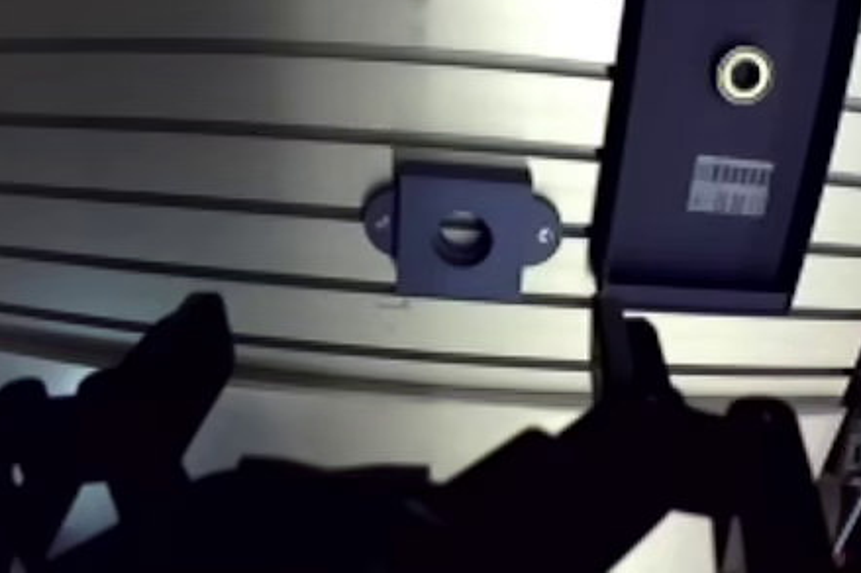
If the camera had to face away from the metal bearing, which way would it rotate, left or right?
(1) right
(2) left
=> (2) left
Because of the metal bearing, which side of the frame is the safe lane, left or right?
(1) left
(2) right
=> (1) left
